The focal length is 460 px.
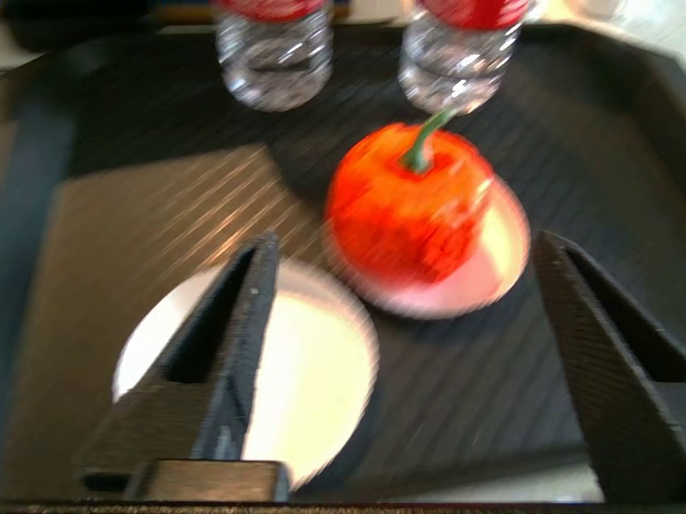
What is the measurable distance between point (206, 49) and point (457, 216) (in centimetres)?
25.0

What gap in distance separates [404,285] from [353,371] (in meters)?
0.05

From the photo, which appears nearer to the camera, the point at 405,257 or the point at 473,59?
the point at 405,257

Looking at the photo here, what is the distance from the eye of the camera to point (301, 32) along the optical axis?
29.0 centimetres

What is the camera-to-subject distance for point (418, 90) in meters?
0.33

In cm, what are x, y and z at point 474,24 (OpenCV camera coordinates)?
(8.0, -14.2, 27.7)

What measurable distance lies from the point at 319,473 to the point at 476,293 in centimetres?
12.1

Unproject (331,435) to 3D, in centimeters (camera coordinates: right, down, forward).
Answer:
(-0.5, 8.0, 20.7)

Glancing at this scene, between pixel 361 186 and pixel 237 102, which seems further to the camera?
pixel 237 102

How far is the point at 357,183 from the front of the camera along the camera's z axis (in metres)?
0.22

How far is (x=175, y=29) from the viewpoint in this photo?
1.224 feet

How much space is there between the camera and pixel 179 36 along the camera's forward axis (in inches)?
13.86

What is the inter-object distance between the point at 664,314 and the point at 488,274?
108mm

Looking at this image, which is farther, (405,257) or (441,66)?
(441,66)

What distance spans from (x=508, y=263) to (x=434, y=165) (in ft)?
0.27

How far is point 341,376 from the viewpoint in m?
0.22

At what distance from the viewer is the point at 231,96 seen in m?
0.34

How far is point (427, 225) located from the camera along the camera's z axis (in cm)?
20.6

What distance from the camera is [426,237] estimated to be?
20.9 cm

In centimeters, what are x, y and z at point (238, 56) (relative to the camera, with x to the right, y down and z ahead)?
(-6.7, -12.9, 30.0)

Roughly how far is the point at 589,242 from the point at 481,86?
13.0cm
